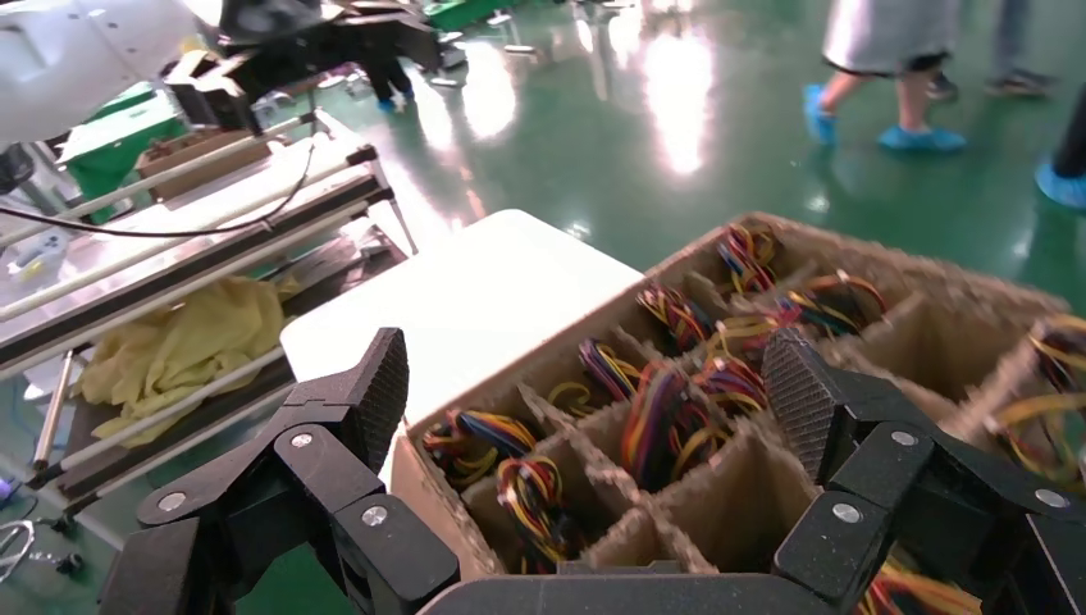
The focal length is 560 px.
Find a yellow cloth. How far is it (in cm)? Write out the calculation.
Location: (186, 345)
Endpoints: (83, 396), (278, 301)
Apparent size = √((278 − 83)² + (396 − 301)²) = 217 px
Real size ≈ 62.7 cm
Depth = focal length × real size / apparent size = 560 × 62.7 / 217 = 161.8 cm
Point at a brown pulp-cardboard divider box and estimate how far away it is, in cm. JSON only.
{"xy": [944, 345], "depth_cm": 42.3}
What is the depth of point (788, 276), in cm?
51.8
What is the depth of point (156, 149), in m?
2.08
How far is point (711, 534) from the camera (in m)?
0.37
